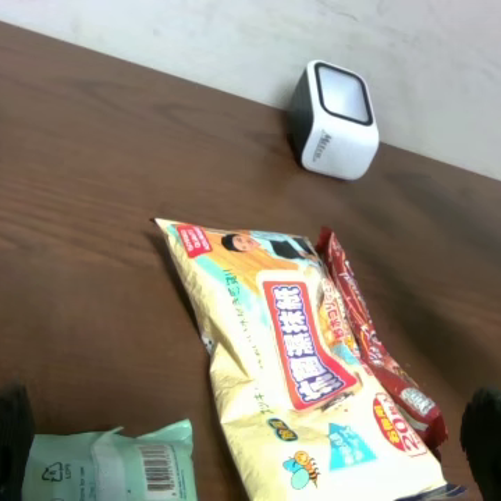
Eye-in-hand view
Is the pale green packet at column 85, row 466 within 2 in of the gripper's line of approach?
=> nope
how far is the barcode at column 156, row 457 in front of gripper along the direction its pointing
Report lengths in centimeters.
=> 7.2 cm
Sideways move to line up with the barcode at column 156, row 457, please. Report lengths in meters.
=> left by 0.040 m
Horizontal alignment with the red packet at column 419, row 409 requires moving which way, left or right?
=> right
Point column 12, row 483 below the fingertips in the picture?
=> yep
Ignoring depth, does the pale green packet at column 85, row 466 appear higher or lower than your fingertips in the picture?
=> lower
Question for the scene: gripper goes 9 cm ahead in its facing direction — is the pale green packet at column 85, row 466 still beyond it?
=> nope
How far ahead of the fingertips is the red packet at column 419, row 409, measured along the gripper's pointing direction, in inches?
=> 5.3 in
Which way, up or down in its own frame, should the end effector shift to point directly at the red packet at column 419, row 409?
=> down
